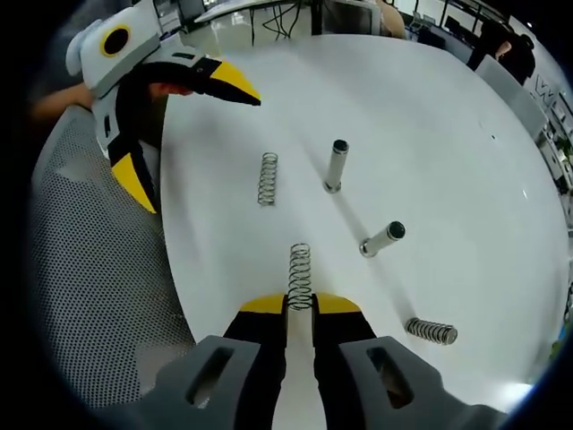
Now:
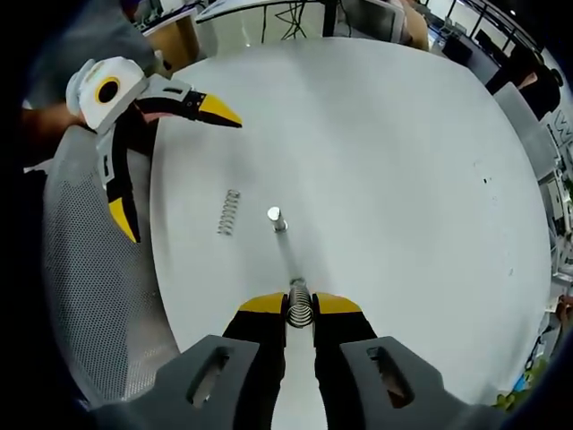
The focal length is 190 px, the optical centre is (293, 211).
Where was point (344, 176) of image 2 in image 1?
[379, 137]
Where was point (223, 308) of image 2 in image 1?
hidden
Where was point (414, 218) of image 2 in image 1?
[450, 169]
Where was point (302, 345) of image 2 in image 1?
[386, 329]
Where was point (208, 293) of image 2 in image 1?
[251, 291]
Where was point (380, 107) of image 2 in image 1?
[387, 82]
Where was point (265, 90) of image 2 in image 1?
[275, 76]
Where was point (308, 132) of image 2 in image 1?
[331, 103]
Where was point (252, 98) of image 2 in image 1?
[265, 84]
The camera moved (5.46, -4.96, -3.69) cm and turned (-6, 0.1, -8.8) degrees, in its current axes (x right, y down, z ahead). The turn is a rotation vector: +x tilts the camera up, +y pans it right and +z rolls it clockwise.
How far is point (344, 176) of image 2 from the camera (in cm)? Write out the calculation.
Same point in image 1: (379, 137)
Lens distortion: too large to triangulate
Depth ≈ 22.8 cm
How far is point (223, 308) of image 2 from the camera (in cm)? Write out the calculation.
Same point in image 1: hidden, so can't triangulate
Depth ≈ 18.6 cm
